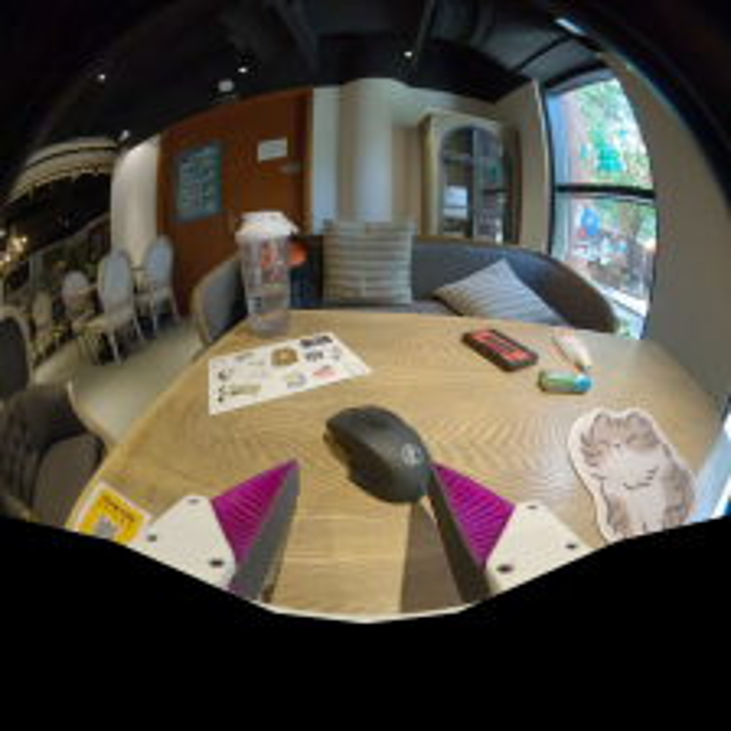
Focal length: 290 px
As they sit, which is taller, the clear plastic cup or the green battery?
the clear plastic cup

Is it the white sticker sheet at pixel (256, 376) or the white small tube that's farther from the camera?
the white small tube

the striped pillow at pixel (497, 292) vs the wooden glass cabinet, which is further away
the wooden glass cabinet

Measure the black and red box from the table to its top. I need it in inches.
0.7 inches

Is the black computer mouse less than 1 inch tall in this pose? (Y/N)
N

